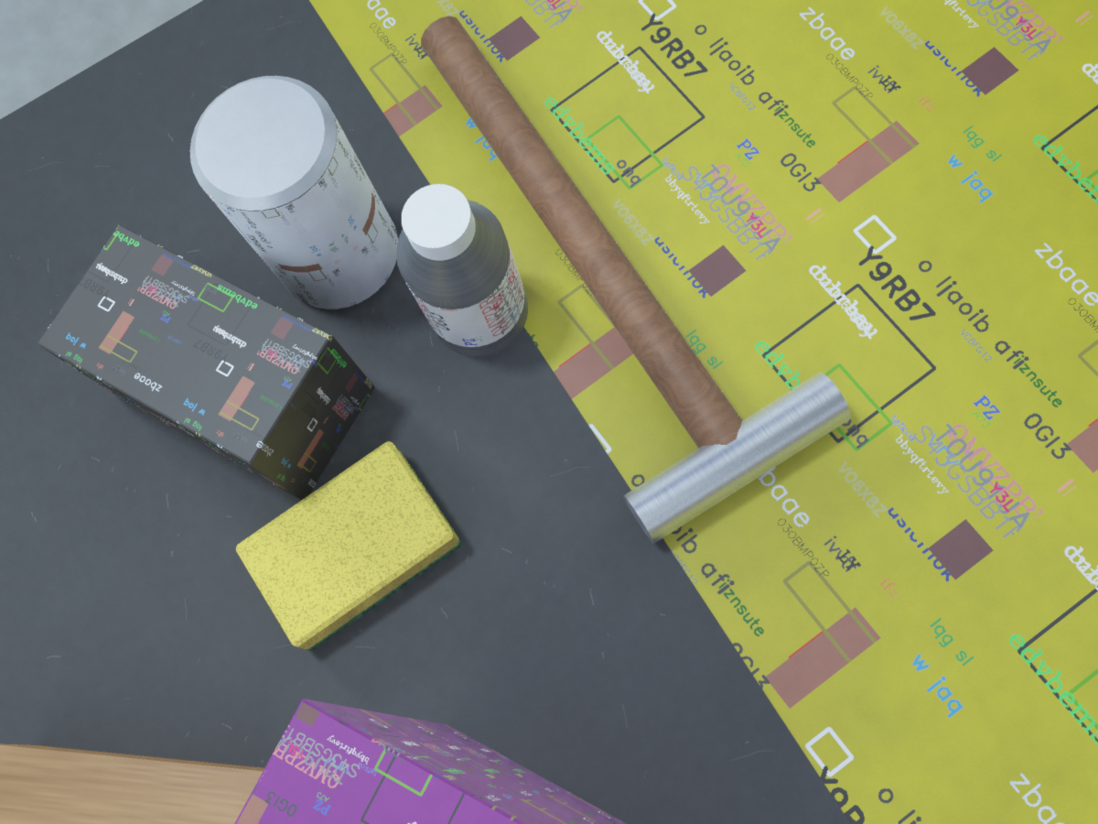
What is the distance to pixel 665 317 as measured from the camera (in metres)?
0.571

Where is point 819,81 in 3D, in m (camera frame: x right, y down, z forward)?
(0.143, -0.175, 0.622)

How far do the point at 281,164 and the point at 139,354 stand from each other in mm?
112

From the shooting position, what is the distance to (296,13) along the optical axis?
0.673m

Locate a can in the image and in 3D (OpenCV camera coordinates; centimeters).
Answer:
(296, 190), at (-10.8, -9.4, 50.1)

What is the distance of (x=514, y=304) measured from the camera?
57.0 centimetres

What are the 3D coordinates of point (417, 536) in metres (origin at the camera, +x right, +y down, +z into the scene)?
(-0.061, 0.058, 0.549)

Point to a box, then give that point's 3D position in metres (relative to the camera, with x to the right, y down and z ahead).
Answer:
[210,361], at (-0.153, -0.023, 0.530)

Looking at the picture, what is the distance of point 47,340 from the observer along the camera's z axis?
542 mm

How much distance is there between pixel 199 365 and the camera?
0.530 meters

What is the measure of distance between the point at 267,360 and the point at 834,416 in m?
0.261

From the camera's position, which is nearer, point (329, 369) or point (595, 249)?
point (329, 369)

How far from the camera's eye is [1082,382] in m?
0.560

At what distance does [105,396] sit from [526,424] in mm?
224

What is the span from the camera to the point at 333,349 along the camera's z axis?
53.5 cm

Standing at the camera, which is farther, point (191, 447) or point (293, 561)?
point (191, 447)

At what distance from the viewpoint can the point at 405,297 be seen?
0.613 m

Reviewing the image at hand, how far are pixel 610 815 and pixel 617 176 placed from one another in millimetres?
319

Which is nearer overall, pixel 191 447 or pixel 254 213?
pixel 254 213
